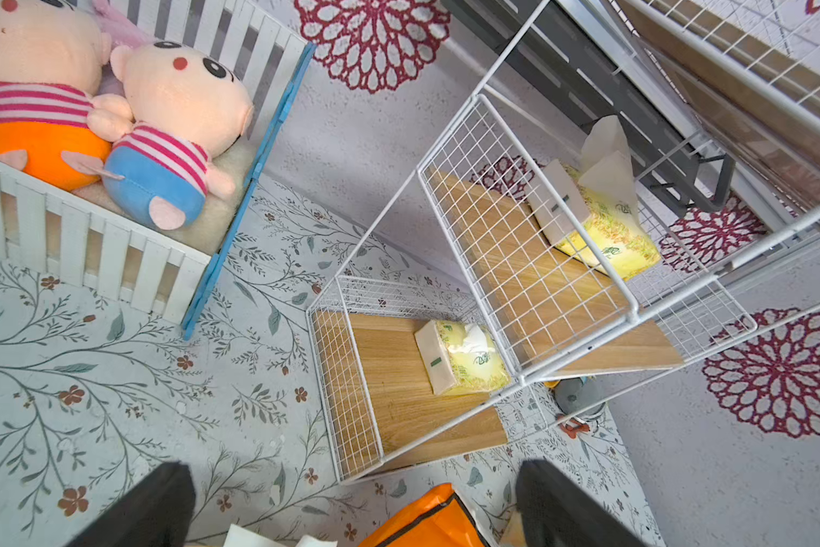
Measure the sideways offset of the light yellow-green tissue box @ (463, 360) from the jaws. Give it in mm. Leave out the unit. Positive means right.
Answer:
+135
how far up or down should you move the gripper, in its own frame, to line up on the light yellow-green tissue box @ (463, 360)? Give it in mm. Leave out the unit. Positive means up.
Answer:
-233
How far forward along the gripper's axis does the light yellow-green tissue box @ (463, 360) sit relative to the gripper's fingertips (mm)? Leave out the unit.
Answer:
330
